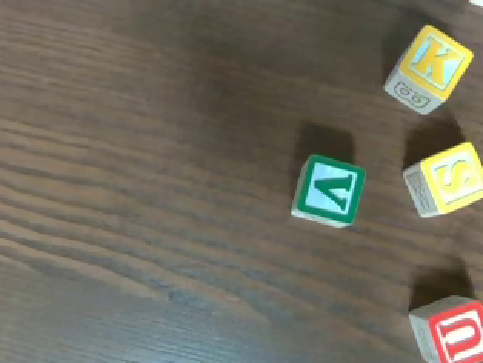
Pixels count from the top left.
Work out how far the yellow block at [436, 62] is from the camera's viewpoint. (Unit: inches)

Its depth is about 10.2 inches.

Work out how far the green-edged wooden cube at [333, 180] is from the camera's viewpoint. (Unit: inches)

Its depth is about 10.1 inches.

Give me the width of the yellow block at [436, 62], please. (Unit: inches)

1.2 inches, roughly.

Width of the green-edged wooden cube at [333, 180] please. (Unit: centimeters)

roughly 3.2 centimeters

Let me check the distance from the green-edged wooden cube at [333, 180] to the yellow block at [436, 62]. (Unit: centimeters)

Roughly 8.3 centimeters in a straight line.

